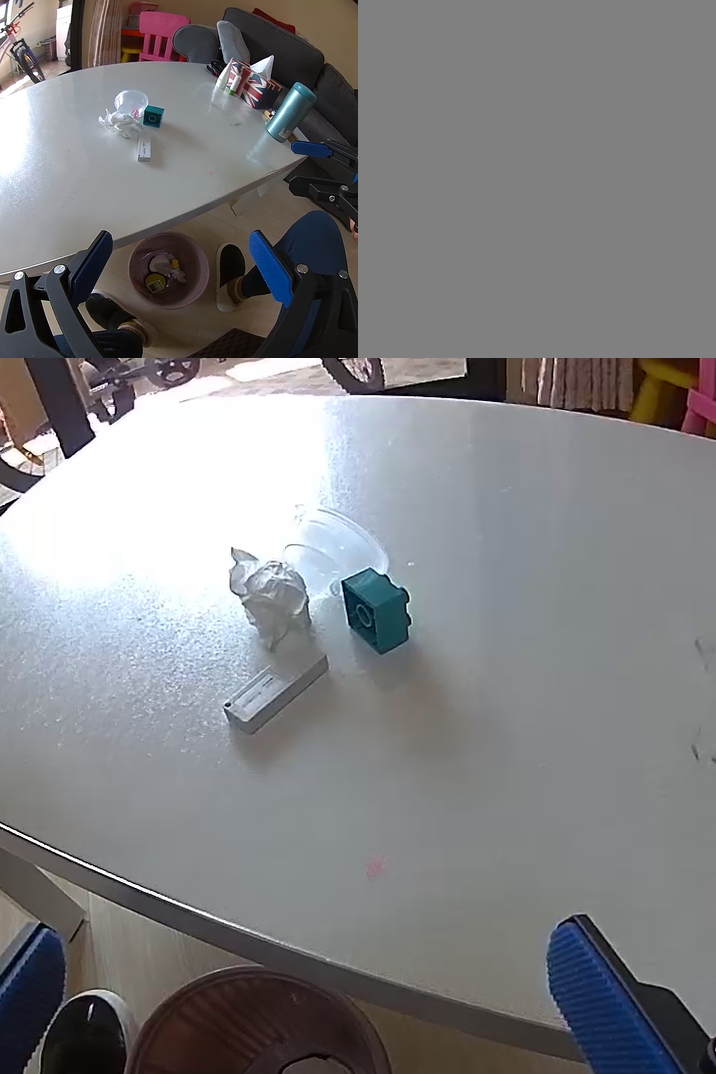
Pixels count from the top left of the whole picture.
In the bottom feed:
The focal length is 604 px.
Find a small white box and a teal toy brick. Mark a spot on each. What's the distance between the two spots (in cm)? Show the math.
Small white box: pixel (275, 695), depth: about 29.4 cm
Teal toy brick: pixel (377, 610), depth: about 28.8 cm
Offset in the image plane: about 6.5 cm
Depth offset = 29.4 - 28.8 = 0.6 cm
Distance = sqrt(offset in the image plane^2 + depth offset^2) = sqrt(6.5^2 + 0.6^2) = 6.5 cm
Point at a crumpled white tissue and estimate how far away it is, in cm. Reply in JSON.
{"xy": [271, 593], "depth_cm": 31.0}
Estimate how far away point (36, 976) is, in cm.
9.7
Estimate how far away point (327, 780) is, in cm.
26.9
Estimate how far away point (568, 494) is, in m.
0.378
